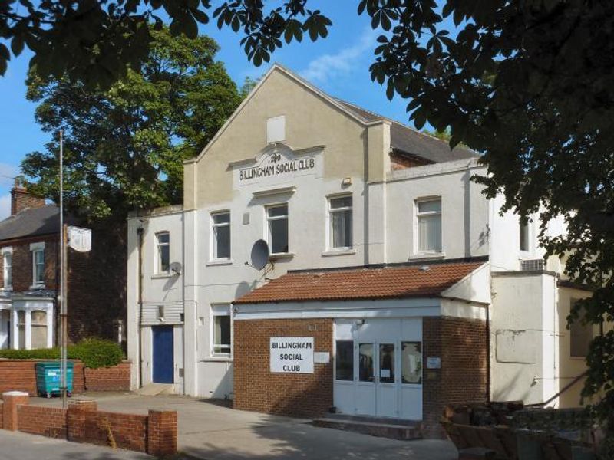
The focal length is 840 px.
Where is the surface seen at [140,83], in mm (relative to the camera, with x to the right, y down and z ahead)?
(-5603, -4956, 28453)

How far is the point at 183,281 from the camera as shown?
2717 cm

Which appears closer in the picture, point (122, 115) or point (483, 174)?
point (483, 174)

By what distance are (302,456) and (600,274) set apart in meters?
6.86

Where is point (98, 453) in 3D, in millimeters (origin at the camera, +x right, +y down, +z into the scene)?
(-3704, 3977, 15000)

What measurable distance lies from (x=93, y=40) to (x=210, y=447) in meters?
10.8

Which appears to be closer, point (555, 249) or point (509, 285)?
point (555, 249)

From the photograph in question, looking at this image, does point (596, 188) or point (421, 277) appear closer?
point (596, 188)

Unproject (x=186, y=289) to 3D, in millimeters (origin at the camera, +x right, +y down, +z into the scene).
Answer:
(-3830, 1897, 26906)

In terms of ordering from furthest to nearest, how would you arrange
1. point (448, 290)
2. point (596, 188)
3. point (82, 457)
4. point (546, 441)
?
point (448, 290) > point (82, 457) > point (546, 441) > point (596, 188)

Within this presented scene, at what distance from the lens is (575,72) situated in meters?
6.05

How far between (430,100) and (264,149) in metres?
18.4

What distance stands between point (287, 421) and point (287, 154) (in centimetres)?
807

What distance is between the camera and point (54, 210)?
122 ft

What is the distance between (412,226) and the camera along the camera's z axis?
21.9 m

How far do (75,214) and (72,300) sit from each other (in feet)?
13.9

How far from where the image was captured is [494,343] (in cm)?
2055

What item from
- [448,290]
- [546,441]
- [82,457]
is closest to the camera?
[546,441]

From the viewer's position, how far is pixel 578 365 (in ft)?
70.2

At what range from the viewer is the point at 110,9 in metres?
7.12

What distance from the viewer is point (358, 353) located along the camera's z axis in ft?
66.1

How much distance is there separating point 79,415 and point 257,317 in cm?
682

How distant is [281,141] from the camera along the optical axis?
2469cm
